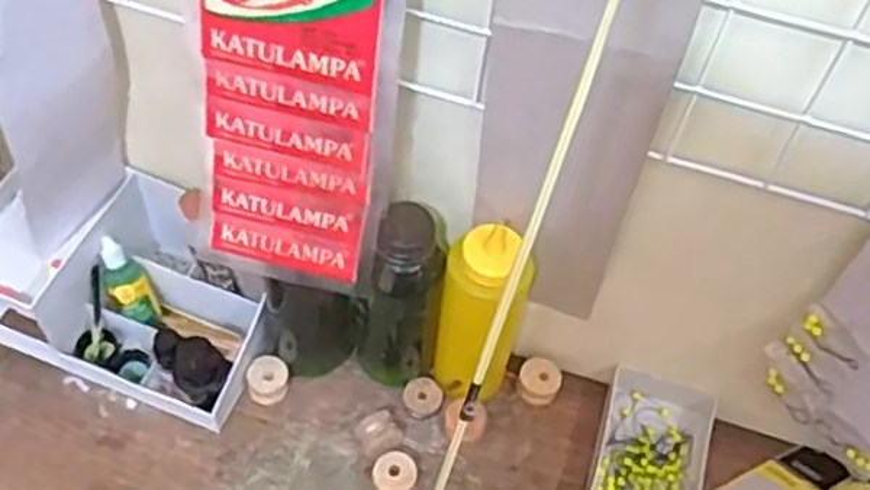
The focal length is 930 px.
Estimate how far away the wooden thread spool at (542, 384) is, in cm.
76.5
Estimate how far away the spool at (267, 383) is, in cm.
75.4
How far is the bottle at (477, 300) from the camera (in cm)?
69.4
